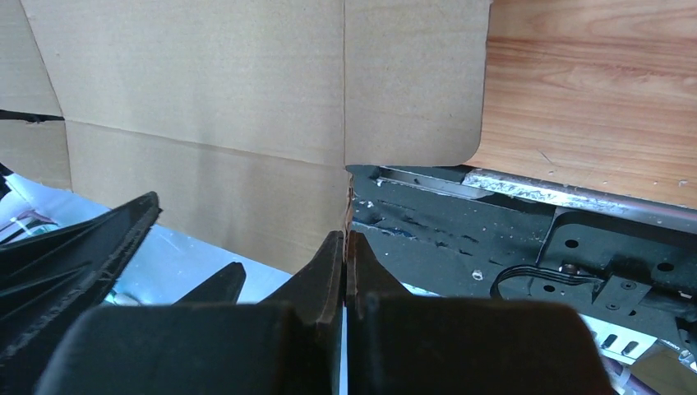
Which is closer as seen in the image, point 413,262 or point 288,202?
point 288,202

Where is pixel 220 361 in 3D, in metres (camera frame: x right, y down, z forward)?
(-0.011, 0.015, 0.031)

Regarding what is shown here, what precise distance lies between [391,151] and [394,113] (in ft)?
0.06

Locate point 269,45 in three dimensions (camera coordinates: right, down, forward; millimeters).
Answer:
(-36, -72, 169)

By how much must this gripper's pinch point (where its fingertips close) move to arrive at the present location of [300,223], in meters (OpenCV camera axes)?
(-0.018, -0.003, 0.039)

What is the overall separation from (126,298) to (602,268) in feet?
2.54

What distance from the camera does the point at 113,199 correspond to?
0.835 ft

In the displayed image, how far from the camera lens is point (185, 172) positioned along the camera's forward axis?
216 millimetres

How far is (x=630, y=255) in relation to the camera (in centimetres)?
17.7

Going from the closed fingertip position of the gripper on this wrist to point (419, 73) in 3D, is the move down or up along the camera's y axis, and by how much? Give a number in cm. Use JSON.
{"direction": "up", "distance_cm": 7.0}

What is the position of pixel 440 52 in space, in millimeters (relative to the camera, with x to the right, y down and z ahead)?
(40, -59, 145)

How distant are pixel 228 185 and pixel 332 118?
77mm

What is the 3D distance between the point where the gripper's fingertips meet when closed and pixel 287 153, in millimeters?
57

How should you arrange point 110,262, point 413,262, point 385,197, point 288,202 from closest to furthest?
1. point 110,262
2. point 288,202
3. point 385,197
4. point 413,262

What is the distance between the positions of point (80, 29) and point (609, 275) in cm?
34.3

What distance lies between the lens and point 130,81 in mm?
215

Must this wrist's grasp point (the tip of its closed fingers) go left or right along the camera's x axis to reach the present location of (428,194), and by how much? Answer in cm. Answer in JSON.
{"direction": "right", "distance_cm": 5.8}

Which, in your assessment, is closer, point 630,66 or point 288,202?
point 630,66

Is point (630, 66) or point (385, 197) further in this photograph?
point (385, 197)

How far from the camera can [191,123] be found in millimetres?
204

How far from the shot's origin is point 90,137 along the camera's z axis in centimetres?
24.9

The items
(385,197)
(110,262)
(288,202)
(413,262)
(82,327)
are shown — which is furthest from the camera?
(413,262)

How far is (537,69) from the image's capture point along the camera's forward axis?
5.94 inches

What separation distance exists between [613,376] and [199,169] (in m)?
0.31

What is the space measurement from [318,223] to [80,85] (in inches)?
7.63

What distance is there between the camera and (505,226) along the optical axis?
20.8 centimetres

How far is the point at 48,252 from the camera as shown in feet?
0.47
